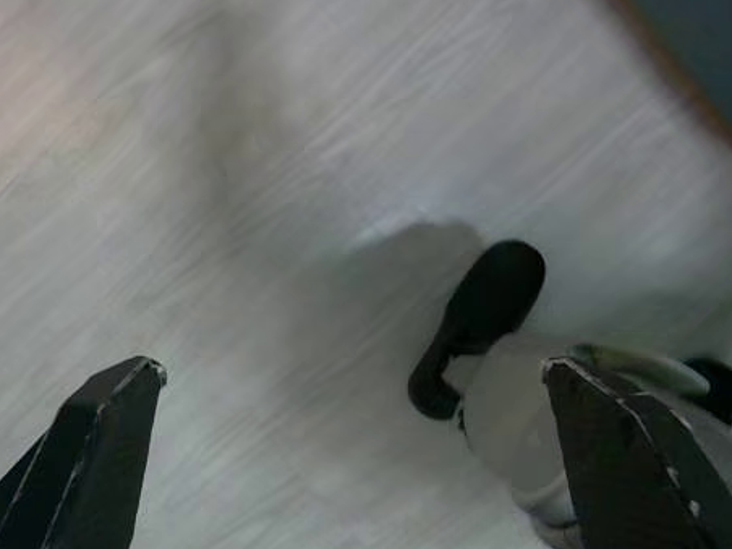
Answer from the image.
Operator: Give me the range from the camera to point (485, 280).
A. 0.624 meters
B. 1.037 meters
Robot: A
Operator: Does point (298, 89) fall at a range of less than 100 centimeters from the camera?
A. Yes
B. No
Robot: A
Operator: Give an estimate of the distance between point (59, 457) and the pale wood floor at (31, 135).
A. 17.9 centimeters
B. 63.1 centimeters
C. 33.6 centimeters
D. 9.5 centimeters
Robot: B
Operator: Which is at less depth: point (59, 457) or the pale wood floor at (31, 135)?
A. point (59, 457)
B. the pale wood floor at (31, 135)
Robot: A
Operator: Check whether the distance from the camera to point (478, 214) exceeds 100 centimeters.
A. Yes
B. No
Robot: B
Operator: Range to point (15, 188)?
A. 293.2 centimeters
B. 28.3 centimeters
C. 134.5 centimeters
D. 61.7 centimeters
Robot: D
